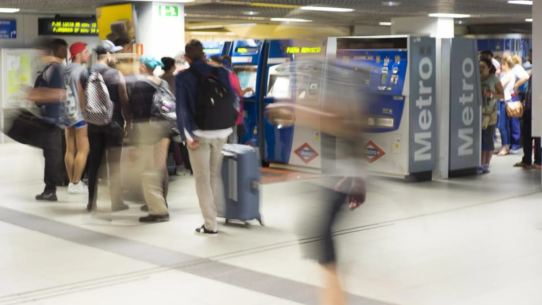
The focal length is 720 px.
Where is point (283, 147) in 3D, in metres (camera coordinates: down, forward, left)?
(-0.07, 10.87, -0.19)

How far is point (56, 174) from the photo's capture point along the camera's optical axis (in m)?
8.45

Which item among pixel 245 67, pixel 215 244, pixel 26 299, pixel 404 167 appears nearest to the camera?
pixel 26 299

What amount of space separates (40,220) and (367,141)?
459cm

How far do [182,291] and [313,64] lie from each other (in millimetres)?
1976

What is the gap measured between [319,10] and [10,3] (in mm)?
5864

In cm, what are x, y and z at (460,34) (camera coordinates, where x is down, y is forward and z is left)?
(-384, 2350, -620)

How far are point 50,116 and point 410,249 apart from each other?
4.22 meters

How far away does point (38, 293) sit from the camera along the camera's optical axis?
4.88 m

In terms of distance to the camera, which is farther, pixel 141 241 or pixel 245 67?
pixel 245 67

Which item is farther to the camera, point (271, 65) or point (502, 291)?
point (271, 65)

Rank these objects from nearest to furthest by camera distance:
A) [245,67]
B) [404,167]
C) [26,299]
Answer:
1. [26,299]
2. [404,167]
3. [245,67]

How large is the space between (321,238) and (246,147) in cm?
314

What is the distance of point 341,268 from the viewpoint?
5422 millimetres

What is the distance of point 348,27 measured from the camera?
72.9ft

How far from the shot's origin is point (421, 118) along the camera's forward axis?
31.4 ft

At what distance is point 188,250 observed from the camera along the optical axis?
6051 mm

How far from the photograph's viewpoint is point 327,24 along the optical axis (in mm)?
19250

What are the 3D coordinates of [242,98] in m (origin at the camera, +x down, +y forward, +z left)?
(-0.84, 11.10, 0.44)

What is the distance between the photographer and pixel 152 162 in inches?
275

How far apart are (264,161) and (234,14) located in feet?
17.2

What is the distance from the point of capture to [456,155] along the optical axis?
1009 centimetres

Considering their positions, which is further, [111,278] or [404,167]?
[404,167]
